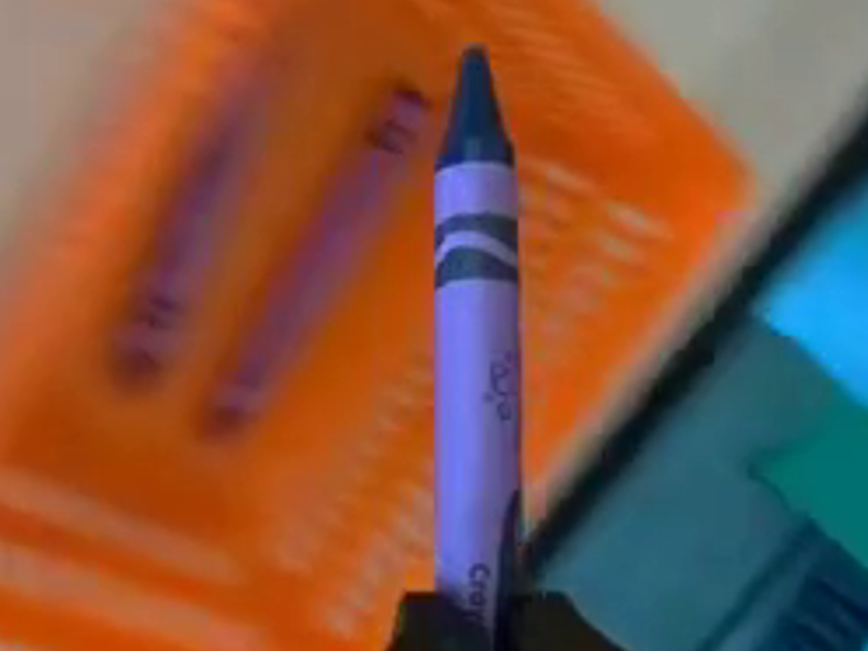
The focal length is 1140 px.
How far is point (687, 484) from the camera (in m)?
0.36
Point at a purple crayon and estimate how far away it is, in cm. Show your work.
Position in the image: (351, 208)
Edges: (215, 432), (422, 95)
Size in pixels = √((422 − 215)² + (432 − 95)²) = 395 px
True size ≈ 9.0 cm
Depth = focal length × true size / size in pixels = 1140 × 9.0 / 395 = 26.0 cm
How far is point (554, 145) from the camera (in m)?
0.24
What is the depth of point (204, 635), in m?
0.25
